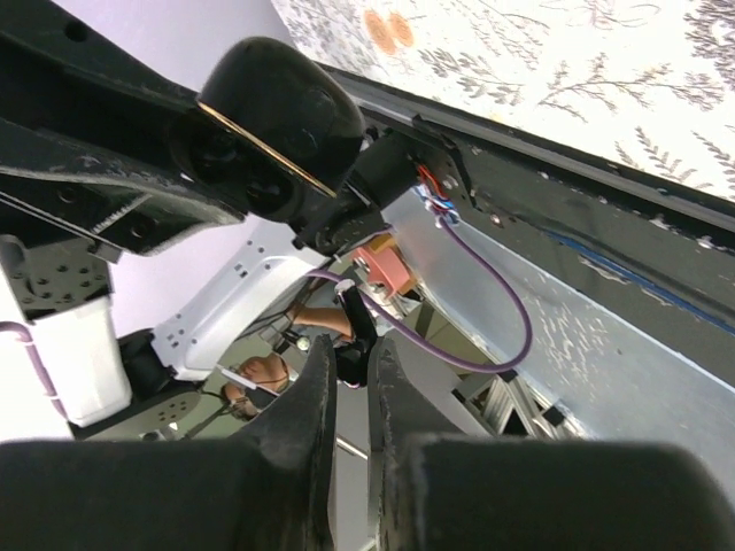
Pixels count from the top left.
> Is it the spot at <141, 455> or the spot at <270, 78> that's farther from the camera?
The spot at <270, 78>.
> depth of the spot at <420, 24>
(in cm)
Approx. 34.7 cm.
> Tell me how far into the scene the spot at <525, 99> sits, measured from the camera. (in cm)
Approx. 30.4 cm.
